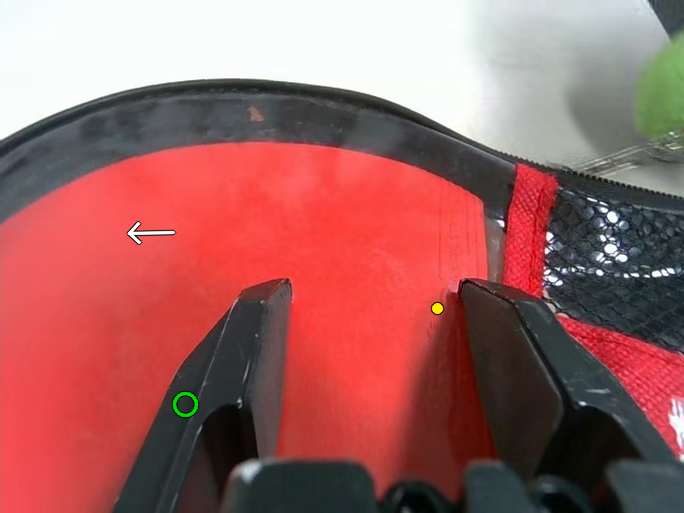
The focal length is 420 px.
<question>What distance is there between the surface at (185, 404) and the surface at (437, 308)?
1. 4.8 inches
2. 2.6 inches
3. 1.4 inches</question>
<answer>2</answer>
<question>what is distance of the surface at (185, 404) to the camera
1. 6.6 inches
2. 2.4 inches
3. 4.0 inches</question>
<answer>2</answer>
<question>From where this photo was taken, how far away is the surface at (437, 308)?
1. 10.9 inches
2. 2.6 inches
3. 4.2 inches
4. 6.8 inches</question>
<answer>3</answer>
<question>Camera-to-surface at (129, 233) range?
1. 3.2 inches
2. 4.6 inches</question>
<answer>2</answer>
